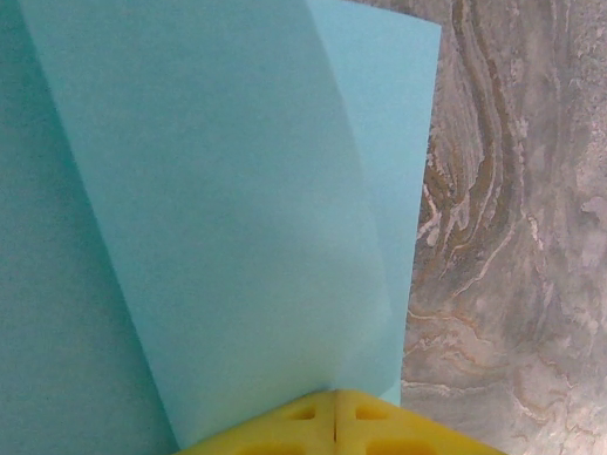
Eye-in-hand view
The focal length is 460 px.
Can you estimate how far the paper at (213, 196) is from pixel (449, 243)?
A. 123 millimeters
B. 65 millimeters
B. 65 millimeters

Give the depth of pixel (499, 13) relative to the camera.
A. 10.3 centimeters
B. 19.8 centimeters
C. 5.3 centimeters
A. 10.3 centimeters

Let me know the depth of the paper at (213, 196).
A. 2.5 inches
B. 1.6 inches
A. 2.5 inches

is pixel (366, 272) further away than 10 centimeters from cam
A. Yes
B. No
B. No

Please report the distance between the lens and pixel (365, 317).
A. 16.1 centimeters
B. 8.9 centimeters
B. 8.9 centimeters

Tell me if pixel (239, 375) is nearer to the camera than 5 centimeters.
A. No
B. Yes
A. No

